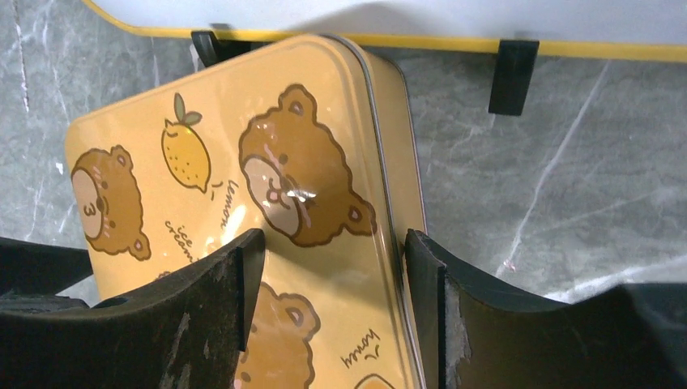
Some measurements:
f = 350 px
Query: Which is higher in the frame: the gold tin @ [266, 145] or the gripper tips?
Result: the gold tin @ [266, 145]
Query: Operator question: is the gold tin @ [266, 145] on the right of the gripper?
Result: no
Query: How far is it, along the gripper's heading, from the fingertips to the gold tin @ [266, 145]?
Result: about 0.9 in
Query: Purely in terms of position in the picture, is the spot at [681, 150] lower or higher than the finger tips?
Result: higher
